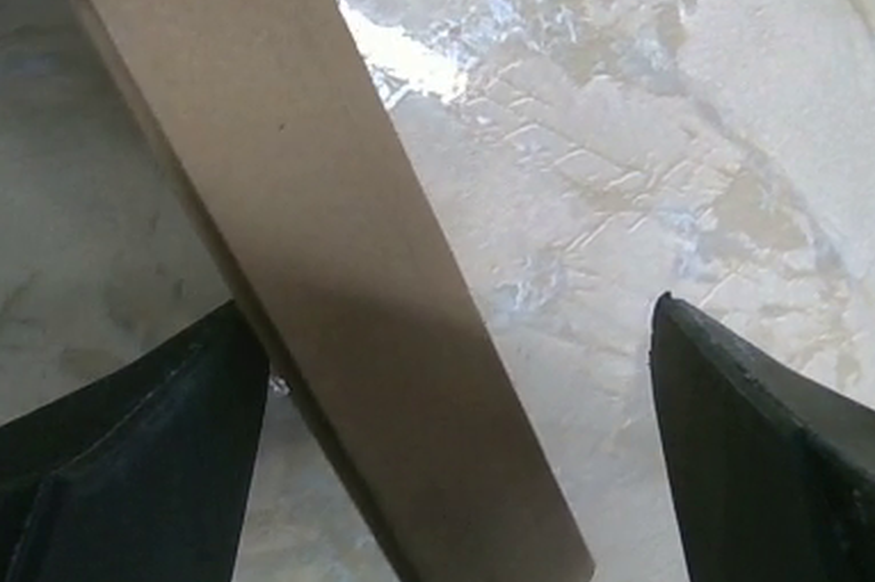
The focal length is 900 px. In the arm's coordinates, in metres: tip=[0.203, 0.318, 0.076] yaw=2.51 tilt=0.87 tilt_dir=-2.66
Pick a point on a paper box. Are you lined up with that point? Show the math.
Paper box: at (316, 213)
Spot straight below the gripper: (457, 318)
Gap right in the image ≈ -0.031 m
Gap up in the image ≈ 0.022 m
Image right, in the arm's axes = (cos(yaw), sin(yaw)) = (cos(2.51), sin(2.51)) = (-0.807, 0.590)
Image up, in the arm's axes = (-sin(yaw), cos(yaw)) = (-0.590, -0.807)
Move = gap right × image right + gap up × image up = -0.031 × (-0.807, 0.590) + 0.022 × (-0.590, -0.807) = (0.012, -0.036) m
New position = tip + move = (0.203, 0.318) + (0.012, -0.036) = (0.215, 0.282) m
Length of the move = √(0.012² + (-0.036)²) = 0.038 m
Lined up (within 0.02 m)? 0.038 ≥ 0.02, so no
